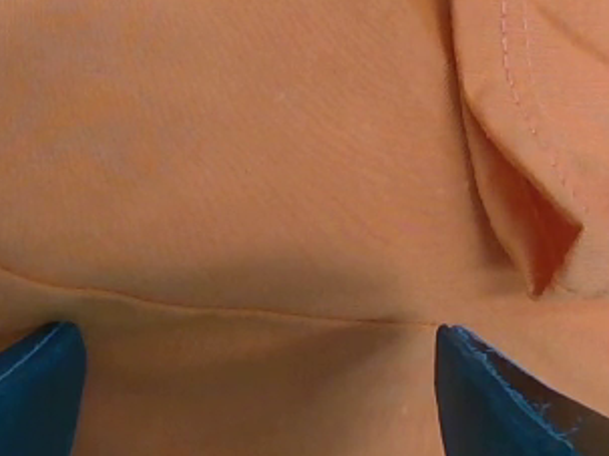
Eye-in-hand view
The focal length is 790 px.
Give the depth of the surface at (169, 420) relative to the camera. I need it in centimetres. Leave out the unit.
Answer: 15.6
How far does the camera sit from the surface at (605, 382) in centimetres? Leave out the unit.
Answer: 18.7
Estimate the true distance between the surface at (59, 117) and the surface at (585, 294). I need it in centimetres. Leave out the unit.
Answer: 11.3
